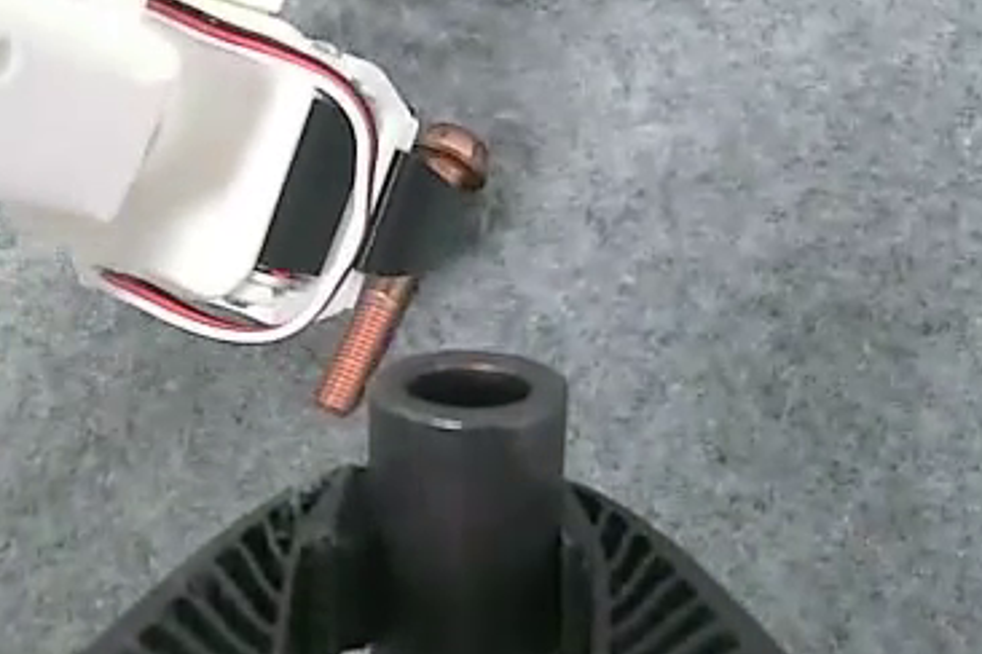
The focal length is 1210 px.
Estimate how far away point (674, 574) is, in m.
0.112
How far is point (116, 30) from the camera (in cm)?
17.7
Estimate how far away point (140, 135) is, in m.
0.185
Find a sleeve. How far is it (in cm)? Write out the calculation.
Position in the image: (460, 607)
Edges: (382, 554), (559, 554)
Size in the image = 559 − 382 = 177 px
Real size ≈ 1.8 cm
Depth = focal length × real size / size in the image = 1210 × 1.8 / 177 = 12.3 cm
